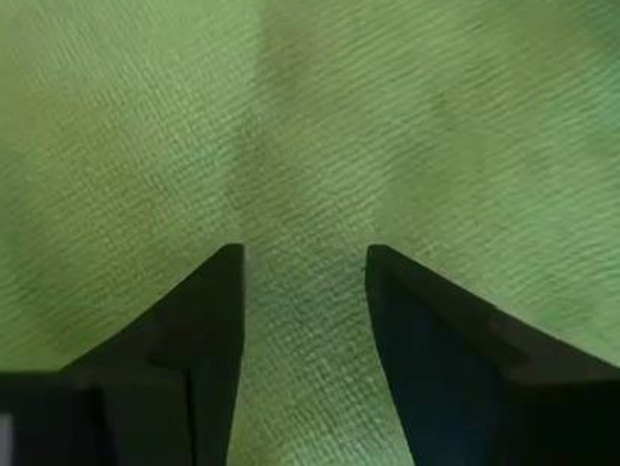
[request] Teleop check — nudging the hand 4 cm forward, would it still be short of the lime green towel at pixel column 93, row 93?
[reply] no
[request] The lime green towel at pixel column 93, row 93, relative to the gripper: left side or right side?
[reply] left
